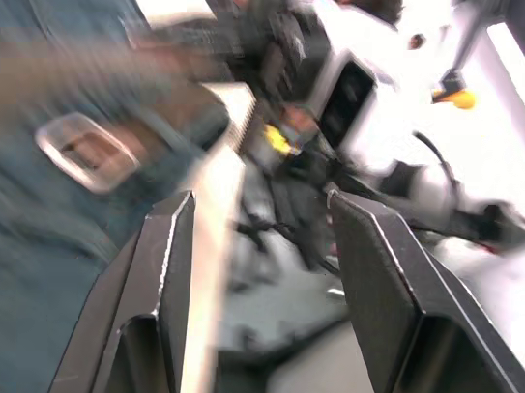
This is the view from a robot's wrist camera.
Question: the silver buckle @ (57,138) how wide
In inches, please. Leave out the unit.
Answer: 2.2

